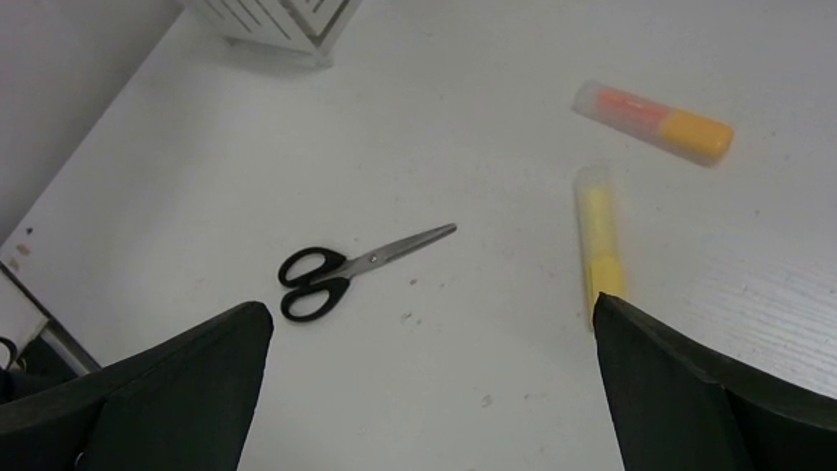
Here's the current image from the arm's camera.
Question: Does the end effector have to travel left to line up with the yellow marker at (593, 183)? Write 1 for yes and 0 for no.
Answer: 0

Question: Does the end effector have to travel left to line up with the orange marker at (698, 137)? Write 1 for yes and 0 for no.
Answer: 0

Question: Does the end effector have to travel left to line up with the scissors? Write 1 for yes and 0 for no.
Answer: 1

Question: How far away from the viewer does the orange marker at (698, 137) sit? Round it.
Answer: around 38 centimeters

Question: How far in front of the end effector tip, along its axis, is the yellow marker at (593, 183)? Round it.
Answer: around 21 centimeters

